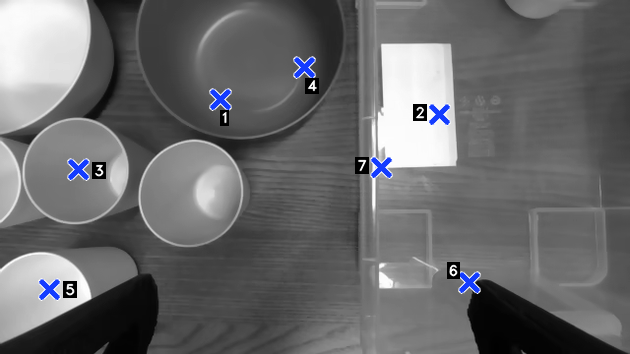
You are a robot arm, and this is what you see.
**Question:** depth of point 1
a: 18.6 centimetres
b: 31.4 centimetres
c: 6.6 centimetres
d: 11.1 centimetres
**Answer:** b

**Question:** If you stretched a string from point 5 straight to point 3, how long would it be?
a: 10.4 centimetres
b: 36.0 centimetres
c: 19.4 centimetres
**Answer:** a

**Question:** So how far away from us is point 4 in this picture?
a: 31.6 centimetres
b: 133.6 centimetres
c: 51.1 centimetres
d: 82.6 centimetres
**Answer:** a

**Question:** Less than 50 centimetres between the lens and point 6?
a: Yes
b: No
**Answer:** a

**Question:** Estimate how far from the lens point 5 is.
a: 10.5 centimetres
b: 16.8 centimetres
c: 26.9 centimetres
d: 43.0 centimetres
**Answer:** c

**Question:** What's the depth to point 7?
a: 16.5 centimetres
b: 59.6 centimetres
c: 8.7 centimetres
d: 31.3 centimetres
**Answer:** d

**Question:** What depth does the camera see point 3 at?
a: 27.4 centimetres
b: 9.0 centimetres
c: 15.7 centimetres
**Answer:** a

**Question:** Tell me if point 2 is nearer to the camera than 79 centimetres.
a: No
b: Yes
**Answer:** b

